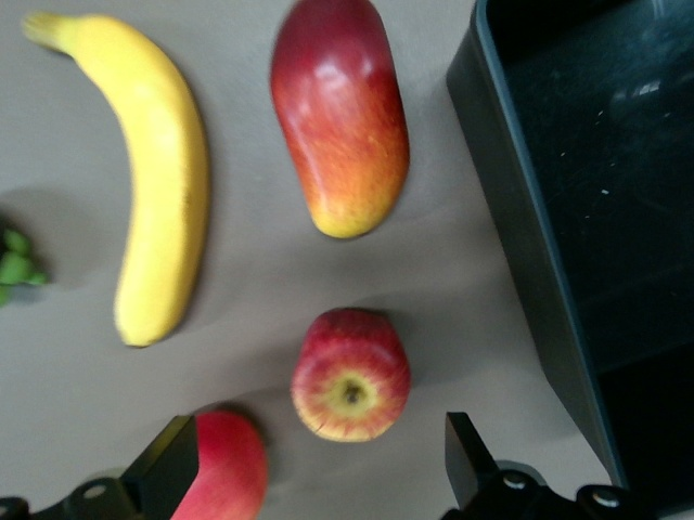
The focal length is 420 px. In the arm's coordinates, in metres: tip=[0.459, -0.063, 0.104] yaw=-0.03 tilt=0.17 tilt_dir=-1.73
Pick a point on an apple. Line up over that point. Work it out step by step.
Apple: pixel (351, 373)
Where the gripper would land: (332, 356)
Offset right in the picture ≈ 0.009 m
Offset up in the picture ≈ -0.009 m
Picture right, in the arm's axes = (cos(yaw), sin(yaw)) = (cos(-0.03), sin(-0.03)) = (1.000, -0.030)
Picture up, in the arm's axes = (-sin(yaw), cos(yaw)) = (0.030, 1.000)
Move = offset right * picture right + offset up * picture up = 0.009 * (1.000, -0.030) + (-0.009) * (0.030, 1.000) = (0.009, -0.009) m
Target = tip + move = (0.459, -0.063) + (0.009, -0.009) = (0.468, -0.072) m
Length of the move = sqrt(0.009^2 + (-0.009)^2) = 0.013 m
Lined up to begin with (within 0.02 m)? 0.013 < 0.02, so yes
